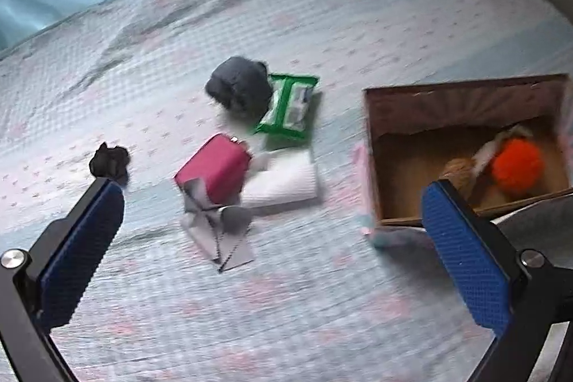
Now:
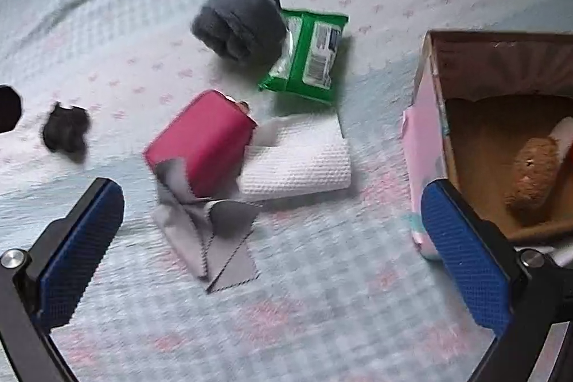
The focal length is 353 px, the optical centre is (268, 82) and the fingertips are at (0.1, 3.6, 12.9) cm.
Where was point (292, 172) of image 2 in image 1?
[277, 188]
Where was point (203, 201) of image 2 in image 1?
[217, 207]
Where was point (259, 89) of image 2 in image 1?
[255, 132]
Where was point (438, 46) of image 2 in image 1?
[371, 99]
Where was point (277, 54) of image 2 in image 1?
[266, 107]
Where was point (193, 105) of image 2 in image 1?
[207, 144]
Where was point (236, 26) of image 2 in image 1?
[236, 89]
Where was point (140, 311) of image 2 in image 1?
[171, 289]
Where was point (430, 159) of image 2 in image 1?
[370, 178]
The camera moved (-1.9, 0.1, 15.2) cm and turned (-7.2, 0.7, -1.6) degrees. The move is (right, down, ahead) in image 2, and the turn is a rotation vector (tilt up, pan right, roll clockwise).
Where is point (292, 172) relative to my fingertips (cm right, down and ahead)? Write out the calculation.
In image 1: (277, 188)
Lens distortion: too large to triangulate
Estimated depth ≈ 29.9 cm
Right of the camera ≈ 2.1 cm
Down from the camera ≈ 7.8 cm
From the fingertips = (right, down, depth) − fingertips = (2.1, 7.8, 29.9) − (0.1, 3.6, 12.9) = (2.0, 4.2, 17.0) cm
Between the fingers? no
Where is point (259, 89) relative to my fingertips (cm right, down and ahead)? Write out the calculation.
In image 1: (255, 132)
Lens distortion: too large to triangulate
Estimated depth ≈ 34.9 cm
Right of the camera = (x − centre x) × depth / focal length = (259 − 268) × 34.9 / 353 = -0.9 cm
Down from the camera = (y − centre y) × depth / focal length = (89 − 82) × 34.9 / 353 = 0.7 cm
From the fingertips = (right, down, depth) − fingertips = (-0.9, 0.7, 34.9) − (0.1, 3.6, 12.9) = (-1.0, -2.9, 22.0) cm
Between the fingers? no
